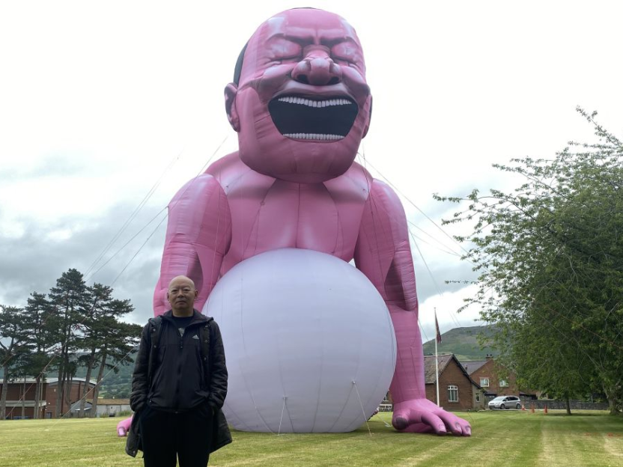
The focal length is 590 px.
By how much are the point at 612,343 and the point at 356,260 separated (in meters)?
5.19

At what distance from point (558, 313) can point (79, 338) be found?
2961cm

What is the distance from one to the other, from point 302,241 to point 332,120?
2.01 metres

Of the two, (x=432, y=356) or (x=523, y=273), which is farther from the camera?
(x=432, y=356)

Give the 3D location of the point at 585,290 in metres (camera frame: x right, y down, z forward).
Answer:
(5.34, 1.12, 11.88)

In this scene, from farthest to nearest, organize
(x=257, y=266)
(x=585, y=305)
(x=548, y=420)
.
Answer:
(x=548, y=420), (x=585, y=305), (x=257, y=266)

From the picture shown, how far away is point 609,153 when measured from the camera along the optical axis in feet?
46.3

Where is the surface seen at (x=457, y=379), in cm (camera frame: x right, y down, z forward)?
(992, 996, 4112)

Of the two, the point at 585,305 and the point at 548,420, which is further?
the point at 548,420

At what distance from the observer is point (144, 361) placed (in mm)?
3292

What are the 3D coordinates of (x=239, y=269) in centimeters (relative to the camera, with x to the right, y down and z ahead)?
(-111, 56, 907)

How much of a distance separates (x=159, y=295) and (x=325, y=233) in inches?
113

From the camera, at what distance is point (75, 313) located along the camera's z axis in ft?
116

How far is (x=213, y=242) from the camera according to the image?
31.2ft

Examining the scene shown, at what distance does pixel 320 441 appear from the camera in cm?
752

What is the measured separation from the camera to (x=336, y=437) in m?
8.16

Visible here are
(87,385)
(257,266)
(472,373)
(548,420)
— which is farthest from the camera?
(472,373)

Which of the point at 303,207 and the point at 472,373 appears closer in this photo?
the point at 303,207

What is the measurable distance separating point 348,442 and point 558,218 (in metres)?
7.29

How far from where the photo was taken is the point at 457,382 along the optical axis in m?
41.1

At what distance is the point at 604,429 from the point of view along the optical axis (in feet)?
45.4

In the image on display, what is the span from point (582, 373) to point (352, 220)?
6994mm

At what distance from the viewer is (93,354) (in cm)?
3479
